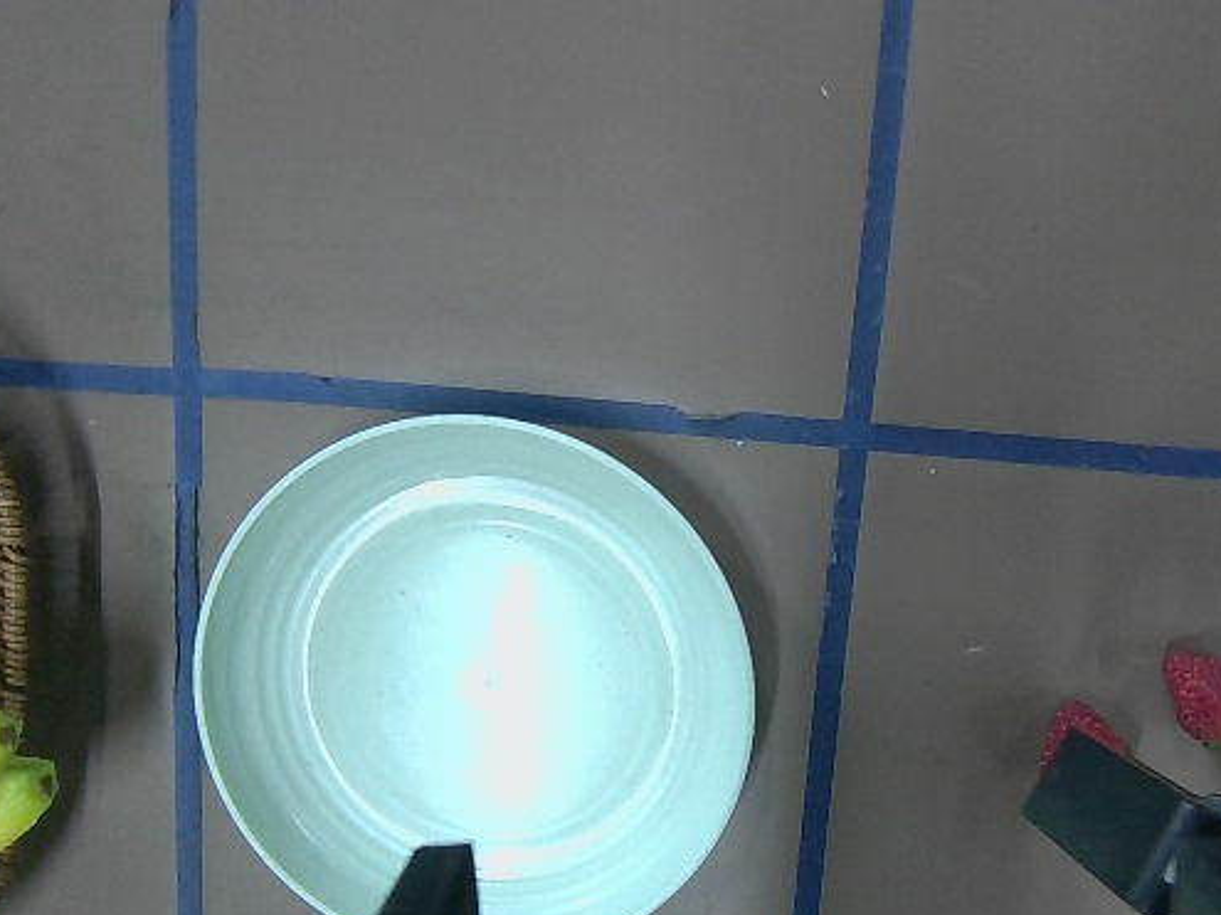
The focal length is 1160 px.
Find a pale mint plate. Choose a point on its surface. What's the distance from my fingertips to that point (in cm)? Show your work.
Where the fingertips would meet: pixel (822, 868), depth ≈ 15.9 cm
Pale mint plate: pixel (469, 635), depth ≈ 41.6 cm
Ahead = object depth - fingertip depth = 41.6 - 15.9 = 25.7 cm
Right of the fingertips ≈ -10.9 cm
Down from the fingertips ≈ -2.2 cm
Total distance = sqrt(ahead^2 + right^2 + down^2) = sqrt(25.7^2 + (-10.9)^2 + (-2.2)^2) = 28.0 cm
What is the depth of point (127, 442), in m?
0.41
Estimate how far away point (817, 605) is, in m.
0.42
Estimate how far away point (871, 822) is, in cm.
43.1
